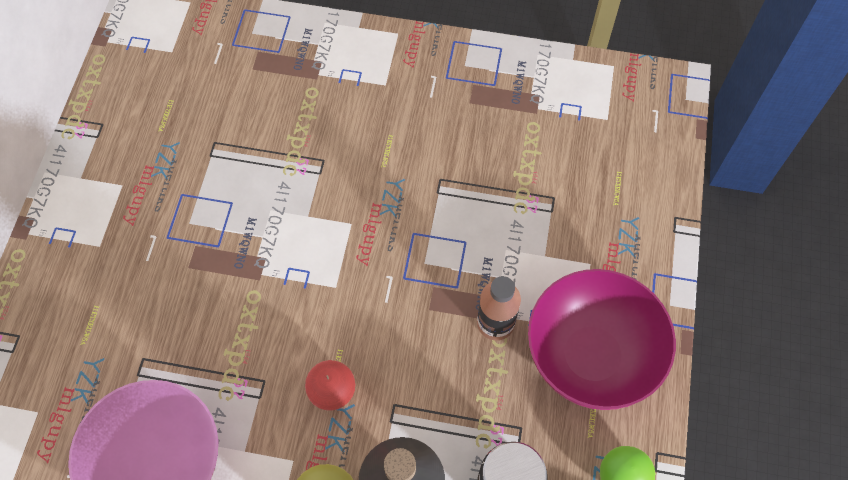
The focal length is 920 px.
From the lens, the bottle seen at (498,308) is about 3.8 feet away.
The camera is separated from the bowl seen at (601,339) by 4.0 feet.
Between the point at (588,370) and the point at (687,464), the greater distance from the camera belongs to the point at (687,464).
